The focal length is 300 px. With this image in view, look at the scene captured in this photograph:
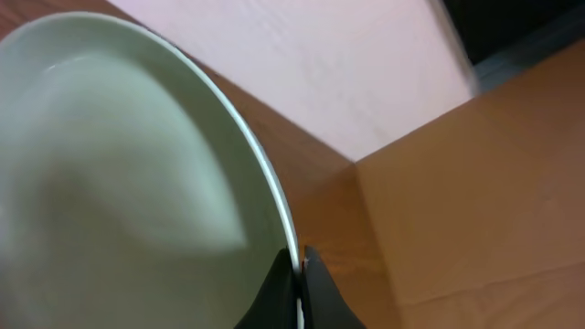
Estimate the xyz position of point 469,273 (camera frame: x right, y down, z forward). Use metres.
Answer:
(0.355, 0.219, 0.581)

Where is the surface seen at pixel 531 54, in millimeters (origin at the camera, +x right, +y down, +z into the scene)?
(546, -246, 663)

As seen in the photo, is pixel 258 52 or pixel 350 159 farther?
pixel 350 159

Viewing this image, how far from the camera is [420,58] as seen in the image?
24.63 inches

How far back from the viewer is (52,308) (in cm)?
13.7

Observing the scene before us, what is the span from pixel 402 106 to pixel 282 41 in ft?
1.208

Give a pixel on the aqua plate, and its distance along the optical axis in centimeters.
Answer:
[120,184], 11.4 centimeters

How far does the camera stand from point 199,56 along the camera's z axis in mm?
523

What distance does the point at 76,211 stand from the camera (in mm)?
122

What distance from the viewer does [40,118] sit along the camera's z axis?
11.5 centimetres

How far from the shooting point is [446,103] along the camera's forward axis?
0.756m

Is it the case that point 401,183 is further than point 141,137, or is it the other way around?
point 401,183

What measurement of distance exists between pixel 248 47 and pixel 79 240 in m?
0.467

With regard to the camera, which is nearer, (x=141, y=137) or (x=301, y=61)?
(x=141, y=137)

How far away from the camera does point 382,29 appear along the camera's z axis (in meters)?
0.550

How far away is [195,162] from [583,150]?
0.726 meters

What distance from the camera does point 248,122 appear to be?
576 millimetres

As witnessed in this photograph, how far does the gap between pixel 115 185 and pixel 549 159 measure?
734 millimetres
